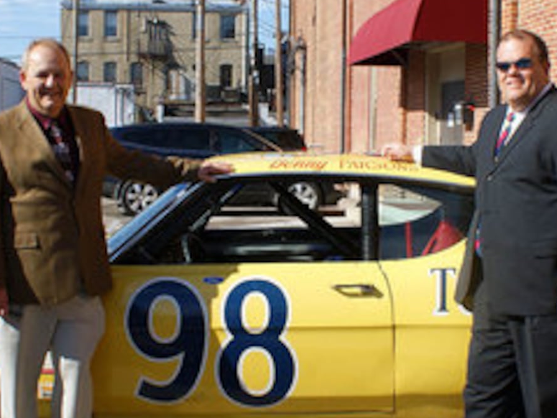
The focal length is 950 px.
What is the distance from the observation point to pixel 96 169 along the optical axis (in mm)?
3999

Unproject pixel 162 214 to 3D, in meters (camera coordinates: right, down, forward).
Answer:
(-0.53, 0.03, 4.38)

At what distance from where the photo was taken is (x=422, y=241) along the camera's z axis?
4.21m

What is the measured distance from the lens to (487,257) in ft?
11.9

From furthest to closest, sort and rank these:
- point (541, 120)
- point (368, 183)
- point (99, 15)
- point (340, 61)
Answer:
point (99, 15) → point (340, 61) → point (368, 183) → point (541, 120)

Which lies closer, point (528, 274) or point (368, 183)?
point (528, 274)

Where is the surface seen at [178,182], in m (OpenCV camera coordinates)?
(-0.46, -0.12, 4.37)

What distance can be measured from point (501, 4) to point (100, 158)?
9.39 m

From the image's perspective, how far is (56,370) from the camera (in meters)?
3.95

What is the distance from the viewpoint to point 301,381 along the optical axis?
4008mm

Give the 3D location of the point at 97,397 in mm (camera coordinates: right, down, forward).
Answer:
(-776, 808, 4081)

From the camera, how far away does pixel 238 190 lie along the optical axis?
4462 millimetres

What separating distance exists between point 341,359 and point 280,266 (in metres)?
0.48

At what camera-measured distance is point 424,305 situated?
3991 millimetres

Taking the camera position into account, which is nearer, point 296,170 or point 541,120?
point 541,120

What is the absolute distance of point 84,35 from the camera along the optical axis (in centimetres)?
6984

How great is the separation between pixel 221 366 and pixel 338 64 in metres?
24.3

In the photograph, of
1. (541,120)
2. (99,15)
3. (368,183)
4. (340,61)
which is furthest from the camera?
(99,15)

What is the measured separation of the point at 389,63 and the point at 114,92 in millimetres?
38406

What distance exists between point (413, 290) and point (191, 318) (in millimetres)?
945

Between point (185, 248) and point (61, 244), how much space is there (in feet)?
2.77

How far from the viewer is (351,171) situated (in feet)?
14.1
